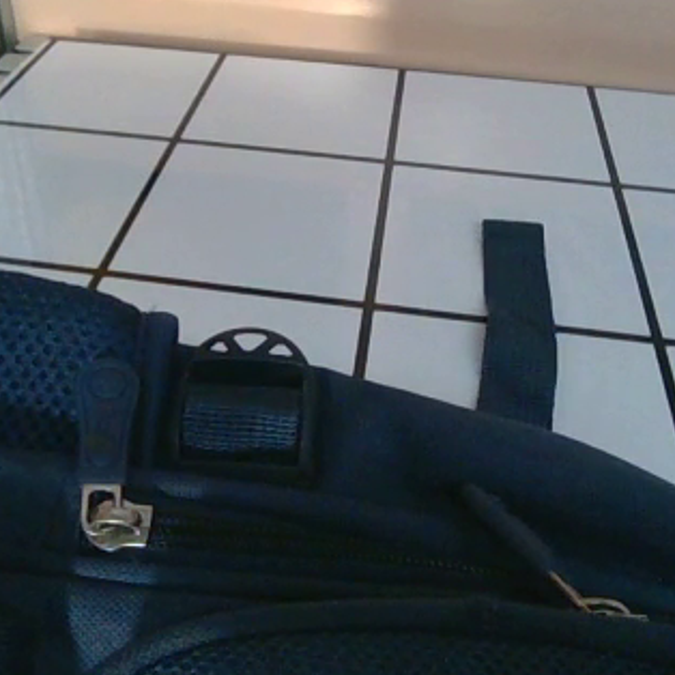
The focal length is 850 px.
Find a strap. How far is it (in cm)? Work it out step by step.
Position in the image: (521, 332)
Endpoints: (488, 323), (553, 325)
Size in the image = √((553 − 488)² + (325 − 323)²) = 65 px
Real size ≈ 2.3 cm
Distance from the camera = focal length × real size / size in the image = 850 × 2.3 / 65 = 30.1 cm
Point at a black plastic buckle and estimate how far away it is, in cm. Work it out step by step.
Position in the image: (243, 422)
Endpoints: (178, 394), (314, 411)
Size in the image = √((314 − 178)² + (411 − 394)²) = 137 px
Real size ≈ 3.0 cm
Distance from the camera = focal length × real size / size in the image = 850 × 3.0 / 137 = 18.6 cm
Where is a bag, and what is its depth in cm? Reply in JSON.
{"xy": [153, 529], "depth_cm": 16.6}
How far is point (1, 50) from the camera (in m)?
0.524
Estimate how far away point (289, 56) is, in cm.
50.4
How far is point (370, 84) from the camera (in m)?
0.449
